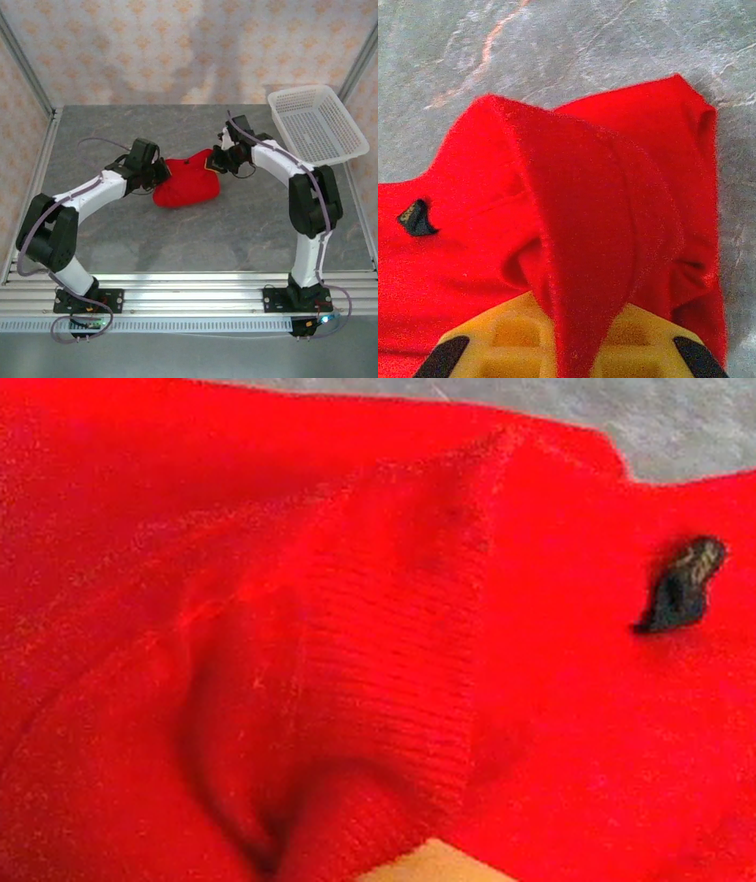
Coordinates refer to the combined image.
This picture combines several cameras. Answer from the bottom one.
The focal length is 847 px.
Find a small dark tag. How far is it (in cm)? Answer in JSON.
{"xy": [677, 586], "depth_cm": 12.8}
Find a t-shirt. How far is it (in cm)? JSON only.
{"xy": [312, 724], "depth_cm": 7.8}
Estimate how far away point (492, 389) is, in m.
0.242
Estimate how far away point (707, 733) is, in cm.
13.6
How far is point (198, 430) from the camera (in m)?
0.175
